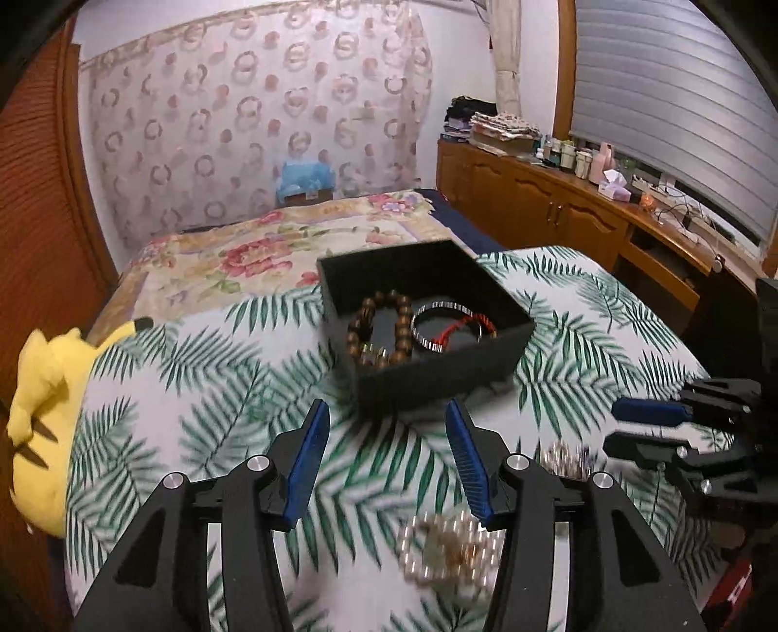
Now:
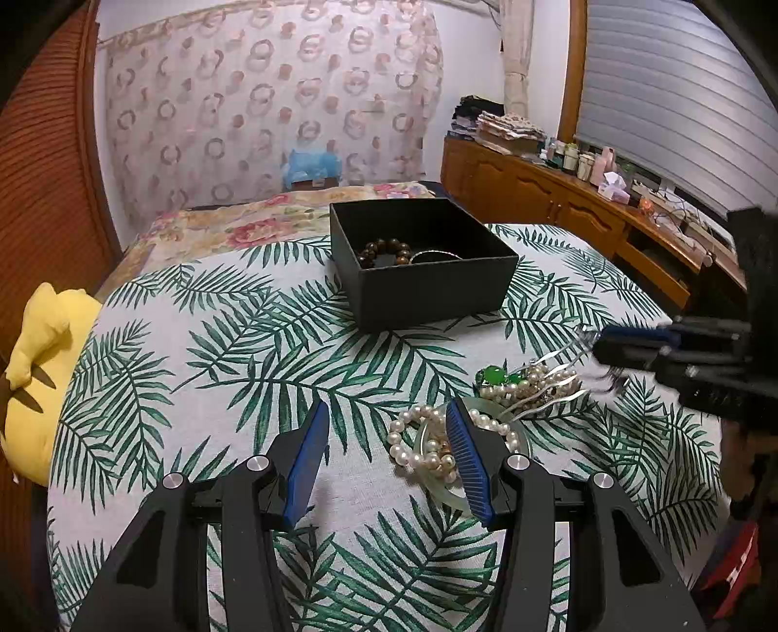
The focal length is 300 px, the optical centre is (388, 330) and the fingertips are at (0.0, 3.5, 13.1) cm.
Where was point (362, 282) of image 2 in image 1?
[358, 377]
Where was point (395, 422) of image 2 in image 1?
[403, 531]
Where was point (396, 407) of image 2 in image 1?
[404, 511]
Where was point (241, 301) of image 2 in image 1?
[229, 379]
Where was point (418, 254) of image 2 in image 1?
[421, 310]
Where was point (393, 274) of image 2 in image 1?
[392, 372]
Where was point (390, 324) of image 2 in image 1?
[393, 406]
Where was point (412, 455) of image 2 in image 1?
[421, 566]
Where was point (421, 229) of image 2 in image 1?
[422, 275]
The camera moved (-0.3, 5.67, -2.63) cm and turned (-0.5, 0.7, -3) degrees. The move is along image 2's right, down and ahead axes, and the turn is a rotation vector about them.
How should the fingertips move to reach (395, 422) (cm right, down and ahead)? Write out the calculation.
In image 1: (403, 531)
Lens distortion: too large to triangulate
Depth: about 16.5 cm
Right of the camera = (x - centre x) * depth / focal length = (395 - 388) * 16.5 / 300 = 0.4 cm
Down from the camera = (y - centre y) * depth / focal length = (422 - 330) * 16.5 / 300 = 5.1 cm
From the fingertips = (right, down, depth) - fingertips = (0.4, 5.1, 16.5) - (0.0, 3.5, 13.1) = (0.4, 1.6, 3.4) cm
Between the fingers? no
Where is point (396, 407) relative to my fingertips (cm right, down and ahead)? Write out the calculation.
In image 1: (404, 511)
Lens distortion: too large to triangulate
Depth: about 17.9 cm
Right of the camera = (x - centre x) * depth / focal length = (396 - 388) * 17.9 / 300 = 0.5 cm
Down from the camera = (y - centre y) * depth / focal length = (407 - 330) * 17.9 / 300 = 4.6 cm
From the fingertips = (right, down, depth) - fingertips = (0.5, 4.6, 17.9) - (0.0, 3.5, 13.1) = (0.5, 1.1, 4.8) cm
Between the fingers? no
